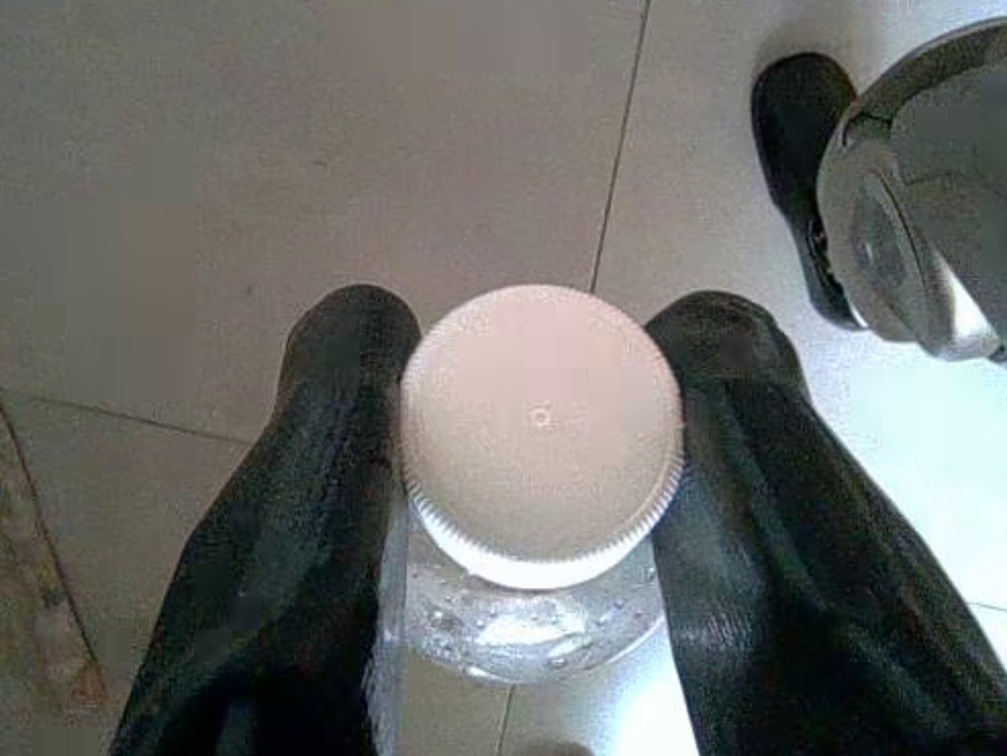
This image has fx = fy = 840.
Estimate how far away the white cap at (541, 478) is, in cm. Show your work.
Real span ≈ 2.9 cm
Endpoints: (541, 287), (541, 587)
Span in pixels = 587 - 287 = 300 px
Depth = focal length · real span / span in pixels = 840 · 2.9 / 300 = 8.1 cm
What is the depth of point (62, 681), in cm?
79.7
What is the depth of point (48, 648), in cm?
79.0
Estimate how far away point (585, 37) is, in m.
0.586
